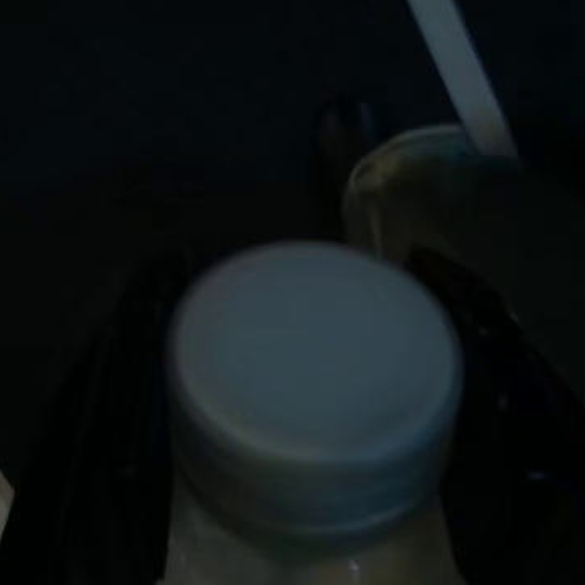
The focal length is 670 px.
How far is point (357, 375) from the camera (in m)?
0.072
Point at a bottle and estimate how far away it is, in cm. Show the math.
Pixel: (316, 366)
Edge pixels: (170, 421), (451, 421)
Size in pixels = 451 - 170 = 281 px
True size ~ 3.0 cm
Depth = focal length * true size / size in pixels = 670 * 3.0 / 281 = 7.2 cm
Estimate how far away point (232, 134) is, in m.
0.642
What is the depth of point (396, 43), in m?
0.605
